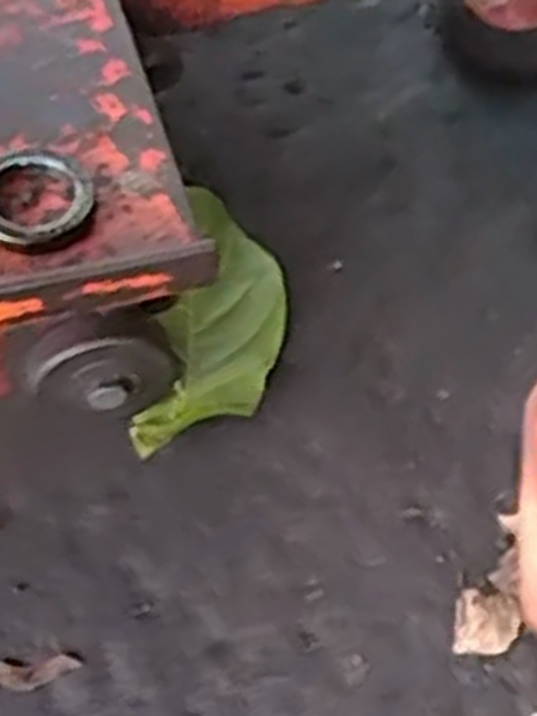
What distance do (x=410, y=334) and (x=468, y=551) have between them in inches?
3.73

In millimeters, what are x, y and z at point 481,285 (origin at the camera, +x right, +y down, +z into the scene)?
(88, -29, 467)

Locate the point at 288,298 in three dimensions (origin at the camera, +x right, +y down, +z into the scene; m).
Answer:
(0.008, -0.024, 0.458)

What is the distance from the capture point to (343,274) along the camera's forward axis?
1.535ft

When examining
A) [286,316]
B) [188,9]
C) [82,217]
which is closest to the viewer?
[82,217]

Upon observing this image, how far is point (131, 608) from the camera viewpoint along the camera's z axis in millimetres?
383

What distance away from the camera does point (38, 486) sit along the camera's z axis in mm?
408

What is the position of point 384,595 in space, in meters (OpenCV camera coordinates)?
(0.041, 0.084, 0.391)

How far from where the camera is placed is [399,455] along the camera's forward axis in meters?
0.423

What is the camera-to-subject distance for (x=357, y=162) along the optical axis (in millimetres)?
502

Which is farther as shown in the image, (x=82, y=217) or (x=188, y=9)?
(x=188, y=9)

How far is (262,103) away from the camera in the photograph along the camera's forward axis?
51.5 cm

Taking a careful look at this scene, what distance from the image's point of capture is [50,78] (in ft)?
0.929

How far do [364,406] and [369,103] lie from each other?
0.158 meters

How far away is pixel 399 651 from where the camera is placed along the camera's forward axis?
1.242 ft

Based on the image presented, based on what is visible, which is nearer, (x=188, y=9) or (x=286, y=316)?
(x=188, y=9)

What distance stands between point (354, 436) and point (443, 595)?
0.232 ft

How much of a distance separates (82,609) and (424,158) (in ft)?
0.822

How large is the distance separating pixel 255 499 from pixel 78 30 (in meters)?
0.184

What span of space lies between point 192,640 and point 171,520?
0.152 feet

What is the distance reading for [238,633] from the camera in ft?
1.251

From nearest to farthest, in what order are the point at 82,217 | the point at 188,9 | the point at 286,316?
the point at 82,217 → the point at 188,9 → the point at 286,316
